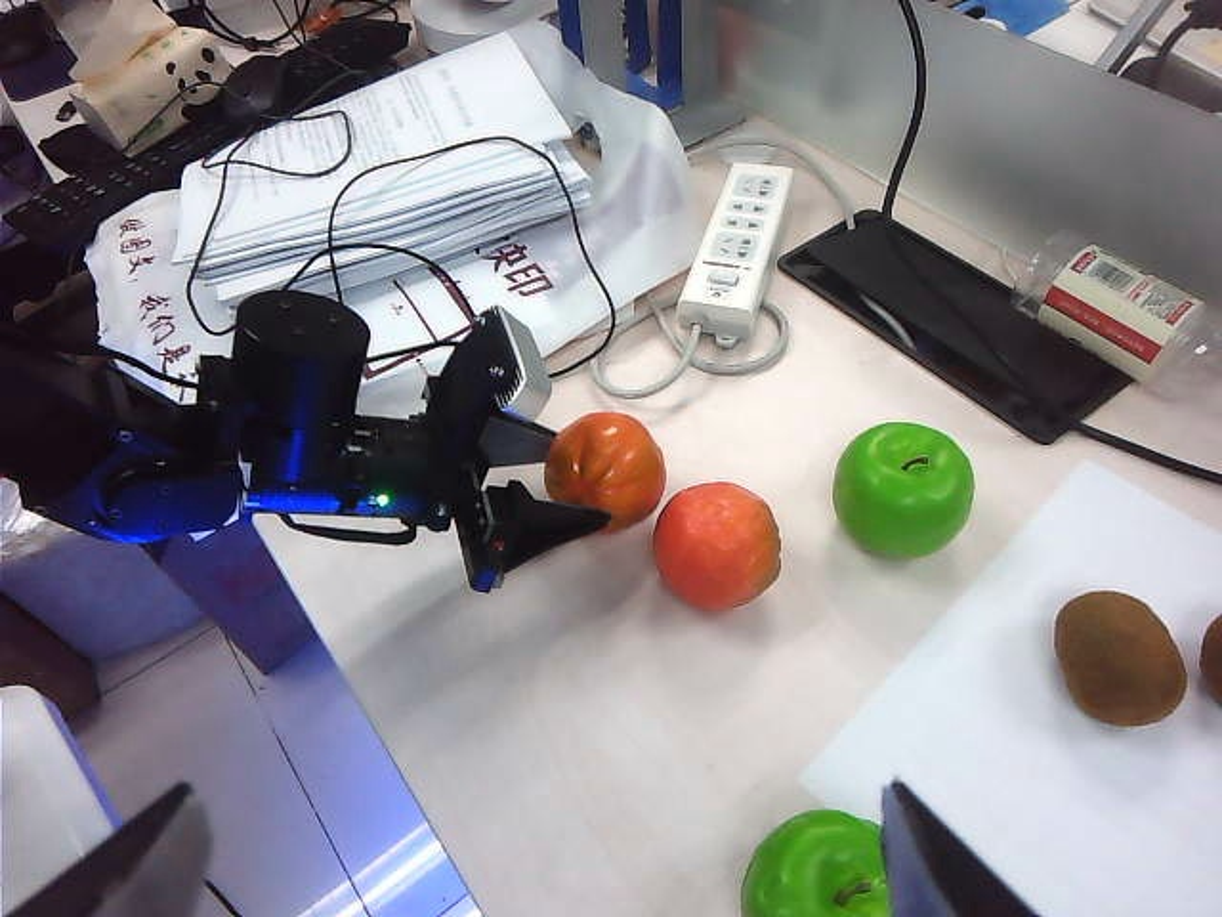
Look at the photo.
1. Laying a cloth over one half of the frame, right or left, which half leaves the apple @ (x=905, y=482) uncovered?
Left
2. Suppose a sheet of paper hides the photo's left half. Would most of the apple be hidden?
No
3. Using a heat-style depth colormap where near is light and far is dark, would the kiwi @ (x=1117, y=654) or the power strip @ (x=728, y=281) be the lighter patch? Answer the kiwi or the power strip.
The kiwi
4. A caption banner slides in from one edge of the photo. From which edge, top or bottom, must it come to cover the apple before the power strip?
Bottom
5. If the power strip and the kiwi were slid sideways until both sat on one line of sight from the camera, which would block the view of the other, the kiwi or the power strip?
The kiwi
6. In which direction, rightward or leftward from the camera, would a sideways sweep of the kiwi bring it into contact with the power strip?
Leftward
